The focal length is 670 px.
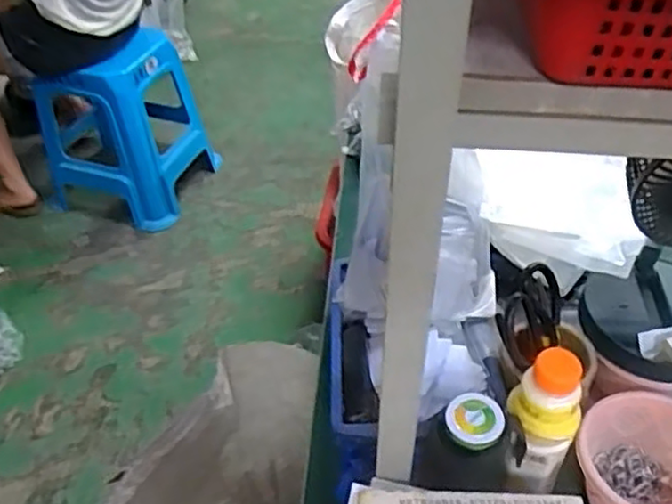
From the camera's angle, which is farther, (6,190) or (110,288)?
(6,190)

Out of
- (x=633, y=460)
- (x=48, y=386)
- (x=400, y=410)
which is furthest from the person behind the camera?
(x=48, y=386)

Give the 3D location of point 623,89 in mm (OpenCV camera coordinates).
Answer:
(151, -85, 335)

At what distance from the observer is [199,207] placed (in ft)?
7.243

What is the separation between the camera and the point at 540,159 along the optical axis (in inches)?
30.57

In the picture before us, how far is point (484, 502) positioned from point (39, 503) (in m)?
1.239

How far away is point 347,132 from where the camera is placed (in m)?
1.145

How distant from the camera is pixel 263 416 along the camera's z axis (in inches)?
43.92

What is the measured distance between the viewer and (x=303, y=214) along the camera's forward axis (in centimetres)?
212.1

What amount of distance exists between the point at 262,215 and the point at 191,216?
0.737ft

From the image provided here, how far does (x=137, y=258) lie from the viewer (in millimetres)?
2056

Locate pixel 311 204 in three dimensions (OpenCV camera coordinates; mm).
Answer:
(-70, -150, 2136)

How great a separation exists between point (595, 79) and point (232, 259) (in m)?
1.740

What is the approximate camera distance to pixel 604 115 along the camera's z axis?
0.353m

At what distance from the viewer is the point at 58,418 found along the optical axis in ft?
5.415

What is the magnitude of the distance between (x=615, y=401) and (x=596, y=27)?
474 mm

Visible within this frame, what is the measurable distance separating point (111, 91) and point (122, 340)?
0.691m

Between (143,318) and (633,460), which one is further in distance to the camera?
(143,318)

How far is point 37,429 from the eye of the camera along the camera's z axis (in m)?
1.620

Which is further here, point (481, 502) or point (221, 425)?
point (221, 425)

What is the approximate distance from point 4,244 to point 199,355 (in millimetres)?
741

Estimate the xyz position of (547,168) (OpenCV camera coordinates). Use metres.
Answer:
(0.256, -0.101, 0.783)

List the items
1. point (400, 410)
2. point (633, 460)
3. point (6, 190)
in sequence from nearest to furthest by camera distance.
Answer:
1. point (400, 410)
2. point (633, 460)
3. point (6, 190)
